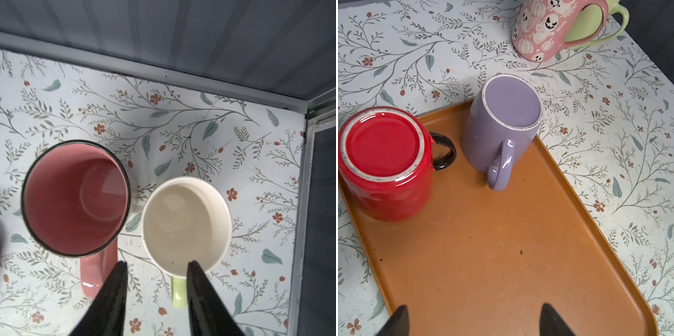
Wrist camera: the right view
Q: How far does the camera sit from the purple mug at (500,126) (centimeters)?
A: Approximately 23.6 centimeters.
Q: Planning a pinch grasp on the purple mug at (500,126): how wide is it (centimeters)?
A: 7.7 centimeters
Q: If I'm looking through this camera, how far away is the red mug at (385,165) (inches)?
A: It's about 7.6 inches away.
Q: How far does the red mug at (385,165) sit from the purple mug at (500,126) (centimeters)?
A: roughly 11.9 centimeters
